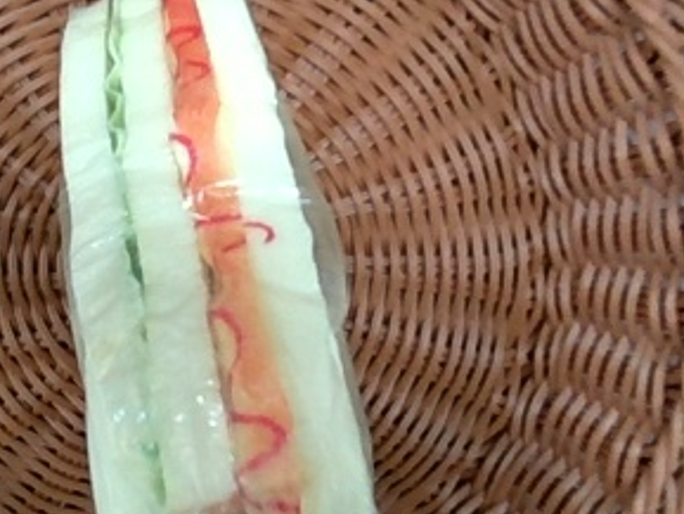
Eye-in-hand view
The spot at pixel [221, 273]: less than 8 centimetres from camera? No
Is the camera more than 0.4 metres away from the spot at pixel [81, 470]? No
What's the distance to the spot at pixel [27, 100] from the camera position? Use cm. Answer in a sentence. The depth of the spot at pixel [27, 100] is 24.4 centimetres.
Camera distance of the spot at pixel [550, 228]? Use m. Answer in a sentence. Relative to the camera, the spot at pixel [550, 228] sits at a depth of 0.270 metres.
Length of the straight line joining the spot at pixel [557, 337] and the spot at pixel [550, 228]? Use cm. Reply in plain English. Straight-line distance, the spot at pixel [557, 337] to the spot at pixel [550, 228]: 3.1 centimetres.
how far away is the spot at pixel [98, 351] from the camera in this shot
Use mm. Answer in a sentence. The spot at pixel [98, 351] is at a depth of 170 millimetres.
